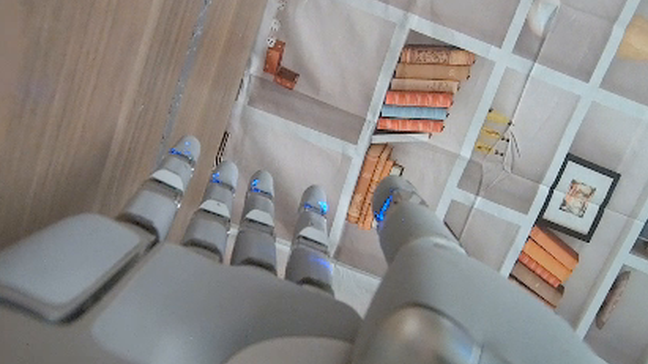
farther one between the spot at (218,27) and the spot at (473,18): The spot at (473,18)
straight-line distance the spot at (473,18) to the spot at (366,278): 40.7 cm
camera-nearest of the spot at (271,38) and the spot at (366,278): The spot at (271,38)
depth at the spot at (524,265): 64.1 cm
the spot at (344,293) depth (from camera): 61.8 cm
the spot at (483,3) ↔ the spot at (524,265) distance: 39.4 cm
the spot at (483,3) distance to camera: 54.9 cm
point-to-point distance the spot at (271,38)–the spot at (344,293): 40.8 cm
